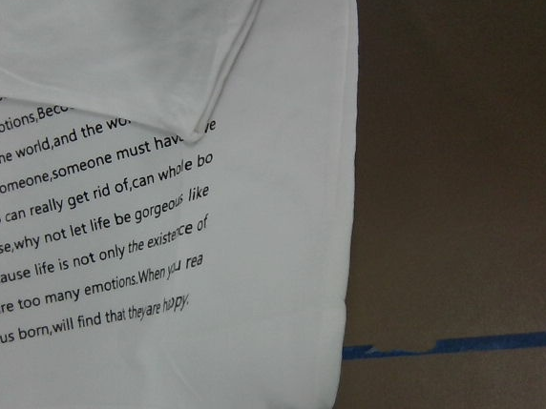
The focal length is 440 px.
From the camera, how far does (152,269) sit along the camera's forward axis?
0.265 metres

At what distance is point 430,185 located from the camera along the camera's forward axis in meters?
0.277

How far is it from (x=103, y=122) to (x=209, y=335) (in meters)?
0.145

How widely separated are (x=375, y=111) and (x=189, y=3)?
5.14 inches

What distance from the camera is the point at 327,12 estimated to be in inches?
10.01

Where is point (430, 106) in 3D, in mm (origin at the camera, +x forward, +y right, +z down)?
(268, 95, -59)

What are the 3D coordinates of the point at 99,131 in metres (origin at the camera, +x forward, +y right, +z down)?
(0.274, -0.108, -0.046)

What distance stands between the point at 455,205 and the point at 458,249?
0.093 ft

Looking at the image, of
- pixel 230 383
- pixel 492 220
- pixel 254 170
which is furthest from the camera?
pixel 492 220

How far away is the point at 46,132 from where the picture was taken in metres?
0.283

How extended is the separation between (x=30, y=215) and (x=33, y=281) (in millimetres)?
42

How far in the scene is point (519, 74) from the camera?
0.254 metres

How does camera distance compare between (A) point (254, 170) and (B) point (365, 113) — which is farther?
(B) point (365, 113)

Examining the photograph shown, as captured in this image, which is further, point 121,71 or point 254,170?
point 121,71

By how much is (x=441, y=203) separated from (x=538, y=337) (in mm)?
102

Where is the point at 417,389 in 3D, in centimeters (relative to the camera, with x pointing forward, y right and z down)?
(28.7, 9.4, 12.1)

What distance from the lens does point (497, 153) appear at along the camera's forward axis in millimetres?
265

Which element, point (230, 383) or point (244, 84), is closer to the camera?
point (230, 383)

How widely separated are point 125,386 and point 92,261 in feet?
0.257

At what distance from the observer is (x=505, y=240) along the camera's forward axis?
27.3cm

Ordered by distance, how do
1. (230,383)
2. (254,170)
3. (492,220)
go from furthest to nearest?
(492,220) → (254,170) → (230,383)

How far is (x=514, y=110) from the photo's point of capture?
0.847 feet

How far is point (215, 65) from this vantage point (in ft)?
0.852
